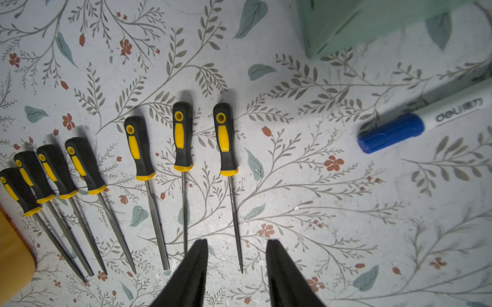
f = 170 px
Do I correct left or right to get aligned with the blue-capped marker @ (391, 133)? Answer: right
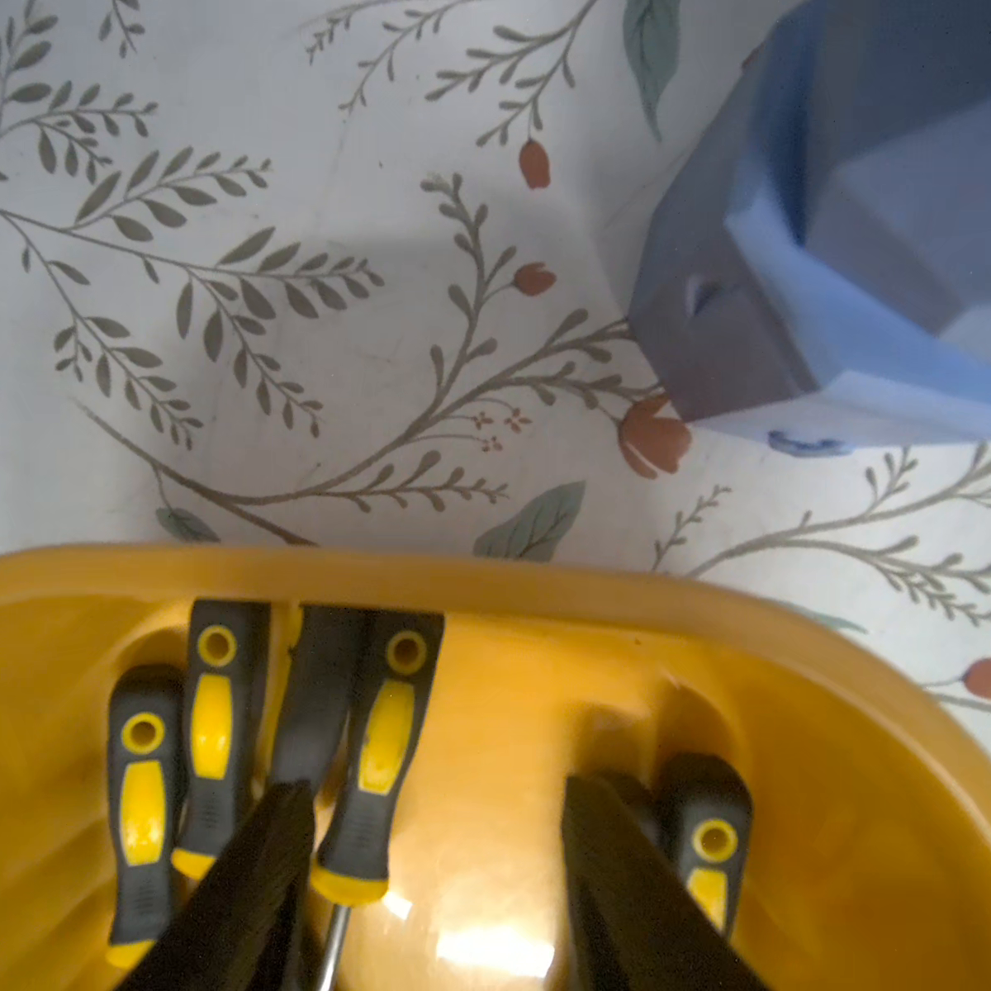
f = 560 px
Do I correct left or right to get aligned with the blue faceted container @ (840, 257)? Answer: right
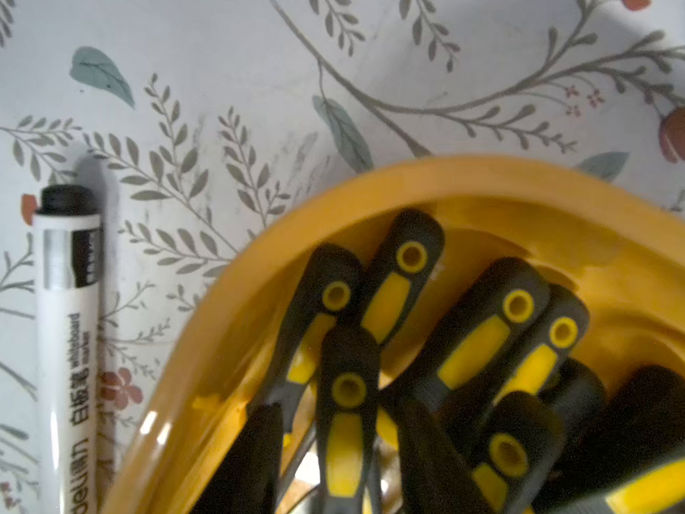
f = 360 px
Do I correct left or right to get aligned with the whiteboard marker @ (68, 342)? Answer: left
